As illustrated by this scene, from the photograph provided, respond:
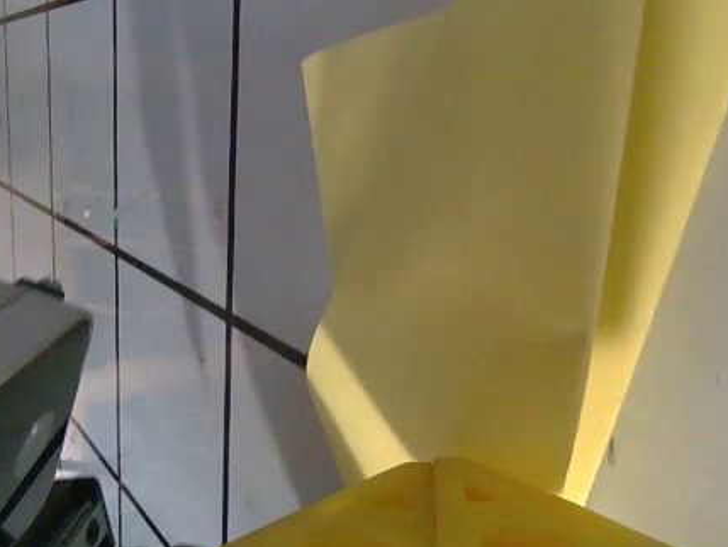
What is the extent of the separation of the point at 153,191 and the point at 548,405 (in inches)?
7.14

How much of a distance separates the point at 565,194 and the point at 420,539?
0.148 feet

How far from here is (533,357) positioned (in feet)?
0.29

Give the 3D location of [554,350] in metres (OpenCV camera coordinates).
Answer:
(0.025, 0.010, 0.087)

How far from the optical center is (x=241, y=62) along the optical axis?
0.18 m

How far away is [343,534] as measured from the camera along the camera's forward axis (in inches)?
2.85

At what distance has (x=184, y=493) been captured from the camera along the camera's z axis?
0.774ft

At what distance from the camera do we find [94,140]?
28.4 cm

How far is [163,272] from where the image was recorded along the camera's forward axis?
23.4cm

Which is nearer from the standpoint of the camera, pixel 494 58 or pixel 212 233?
pixel 494 58

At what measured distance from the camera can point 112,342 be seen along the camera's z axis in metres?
0.28

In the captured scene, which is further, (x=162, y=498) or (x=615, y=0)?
(x=162, y=498)

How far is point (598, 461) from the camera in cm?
9.8

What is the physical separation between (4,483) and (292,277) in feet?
0.25

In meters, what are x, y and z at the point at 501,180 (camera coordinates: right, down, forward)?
(0.019, -0.013, 0.089)

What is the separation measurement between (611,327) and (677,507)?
1.03 inches

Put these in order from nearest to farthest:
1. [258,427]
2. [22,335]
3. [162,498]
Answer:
[22,335] < [258,427] < [162,498]

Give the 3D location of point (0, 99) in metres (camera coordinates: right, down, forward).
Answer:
(-0.227, -0.109, 0.432)

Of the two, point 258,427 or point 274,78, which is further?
point 258,427

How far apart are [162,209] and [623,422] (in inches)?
6.96

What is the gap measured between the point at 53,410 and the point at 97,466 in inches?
8.87

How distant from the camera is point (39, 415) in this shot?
0.11 metres

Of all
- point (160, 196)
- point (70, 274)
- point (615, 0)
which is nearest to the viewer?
point (615, 0)
